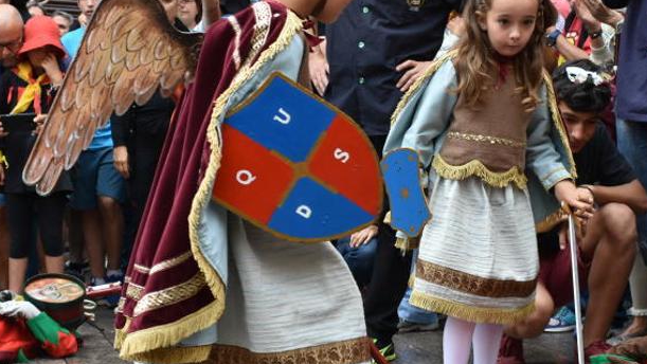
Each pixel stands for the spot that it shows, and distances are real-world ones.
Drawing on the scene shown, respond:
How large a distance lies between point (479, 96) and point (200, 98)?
1.69 metres

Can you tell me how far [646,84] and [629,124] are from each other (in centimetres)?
25

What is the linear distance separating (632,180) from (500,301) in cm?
133

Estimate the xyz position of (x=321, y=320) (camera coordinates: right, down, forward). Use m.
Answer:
(-0.01, 0.38, 3.29)

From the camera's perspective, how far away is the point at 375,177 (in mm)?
3209

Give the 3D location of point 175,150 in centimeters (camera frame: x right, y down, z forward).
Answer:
(-42, -9, 339)

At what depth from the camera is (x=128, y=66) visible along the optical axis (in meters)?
3.91

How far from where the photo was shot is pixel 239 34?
129 inches

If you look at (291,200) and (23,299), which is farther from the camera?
(23,299)

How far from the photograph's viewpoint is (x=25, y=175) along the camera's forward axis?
398 cm

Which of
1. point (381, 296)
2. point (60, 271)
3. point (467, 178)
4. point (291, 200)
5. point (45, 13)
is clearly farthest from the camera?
point (45, 13)

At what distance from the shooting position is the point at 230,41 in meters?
3.30

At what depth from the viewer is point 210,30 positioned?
11.1 feet

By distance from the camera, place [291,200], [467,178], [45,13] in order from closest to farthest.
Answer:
[291,200] < [467,178] < [45,13]

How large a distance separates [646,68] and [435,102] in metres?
1.50

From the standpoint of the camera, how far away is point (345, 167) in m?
3.18

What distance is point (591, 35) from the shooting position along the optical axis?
656 cm

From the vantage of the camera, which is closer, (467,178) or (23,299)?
(467,178)

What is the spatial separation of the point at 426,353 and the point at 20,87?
3.22 m

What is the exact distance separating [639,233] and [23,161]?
380cm

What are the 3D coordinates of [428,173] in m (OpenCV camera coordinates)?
(0.43, -0.04, 4.89)

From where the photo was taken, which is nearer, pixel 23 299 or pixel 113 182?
pixel 23 299

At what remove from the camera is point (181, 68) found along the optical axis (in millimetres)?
3790
